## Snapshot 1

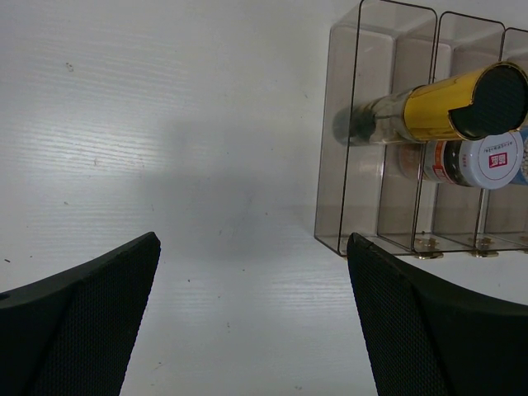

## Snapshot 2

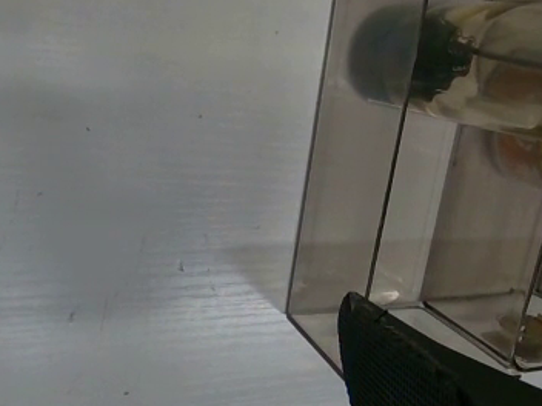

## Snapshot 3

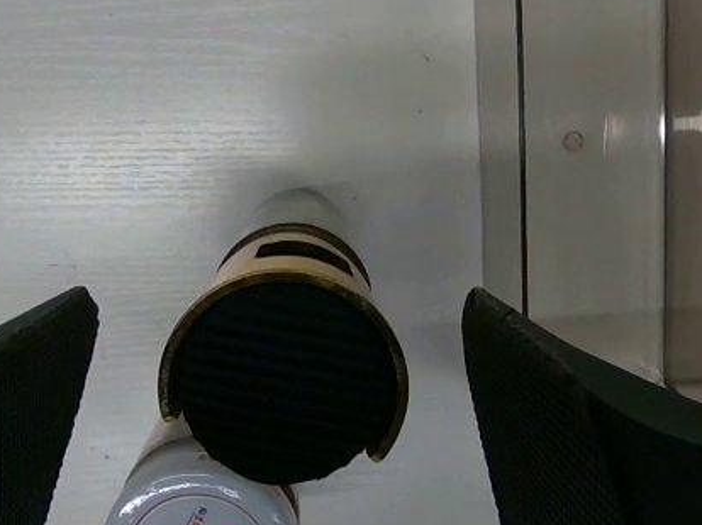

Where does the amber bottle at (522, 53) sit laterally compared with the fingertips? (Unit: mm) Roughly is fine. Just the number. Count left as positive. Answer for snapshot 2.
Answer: -104
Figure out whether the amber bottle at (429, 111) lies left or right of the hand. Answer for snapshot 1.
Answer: right
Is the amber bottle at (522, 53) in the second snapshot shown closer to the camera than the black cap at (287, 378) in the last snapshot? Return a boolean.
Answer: False
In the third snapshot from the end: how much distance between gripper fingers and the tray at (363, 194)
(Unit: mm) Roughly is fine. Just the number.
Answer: 245
